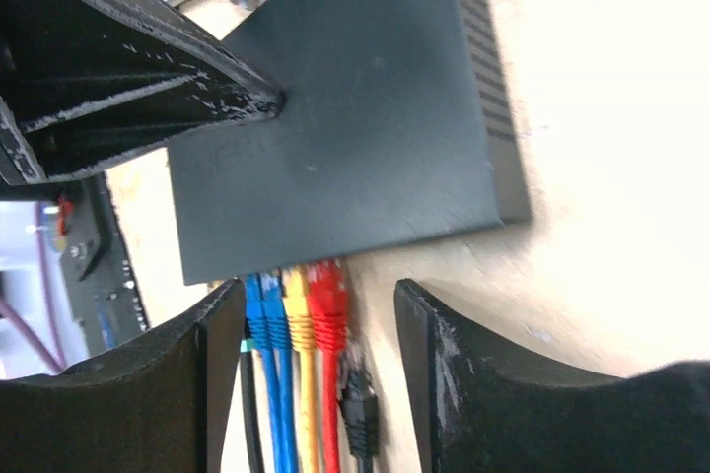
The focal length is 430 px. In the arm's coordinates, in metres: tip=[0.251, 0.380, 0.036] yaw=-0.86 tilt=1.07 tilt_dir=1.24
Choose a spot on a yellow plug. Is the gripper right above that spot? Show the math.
Yellow plug: at (294, 275)
Going straight down, the gripper lands at: (349, 313)
Error right in the image ~ -0.019 m
Error up in the image ~ 0.014 m
Image right, in the arm's axes = (cos(yaw), sin(yaw)) = (cos(-0.86), sin(-0.86)) = (0.652, -0.758)
Image up, in the arm's axes = (-sin(yaw), cos(yaw)) = (0.758, 0.652)
Move = error right * image right + error up * image up = -0.019 * (0.652, -0.758) + 0.014 * (0.758, 0.652) = (-0.002, 0.024) m
Target = tip + move = (0.251, 0.380) + (-0.002, 0.024) = (0.249, 0.404) m
Length of the move = sqrt((-0.002)**2 + 0.024**2) = 0.024 m
Lined up (within 0.02 m)? 0.024 >= 0.02, so no
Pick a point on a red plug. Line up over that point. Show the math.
Red plug: at (326, 286)
Going straight down, the gripper lands at: (349, 313)
Error right in the image ~ -0.007 m
Error up in the image ~ 0.010 m
Image right, in the arm's axes = (cos(yaw), sin(yaw)) = (cos(-0.86), sin(-0.86)) = (0.652, -0.758)
Image up, in the arm's axes = (-sin(yaw), cos(yaw)) = (0.758, 0.652)
Move = error right * image right + error up * image up = -0.007 * (0.652, -0.758) + 0.010 * (0.758, 0.652) = (0.003, 0.012) m
Target = tip + move = (0.251, 0.380) + (0.003, 0.012) = (0.254, 0.392) m
Length of the move = sqrt(0.003**2 + 0.012**2) = 0.012 m
Lined up already (within 0.02 m)? 0.012 < 0.02, so yes
